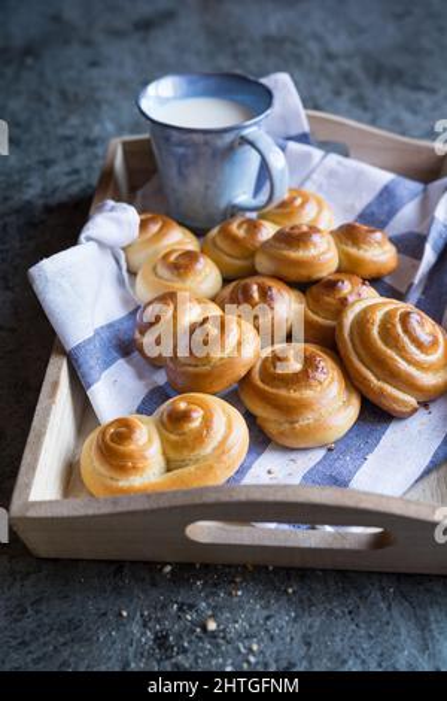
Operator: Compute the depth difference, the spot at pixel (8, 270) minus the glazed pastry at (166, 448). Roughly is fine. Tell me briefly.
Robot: By about 18 cm.
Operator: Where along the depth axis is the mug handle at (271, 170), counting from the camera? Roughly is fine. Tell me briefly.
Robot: Maybe 77 cm.
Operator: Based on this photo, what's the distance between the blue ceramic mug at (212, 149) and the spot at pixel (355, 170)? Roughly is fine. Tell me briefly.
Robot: Around 13 cm.
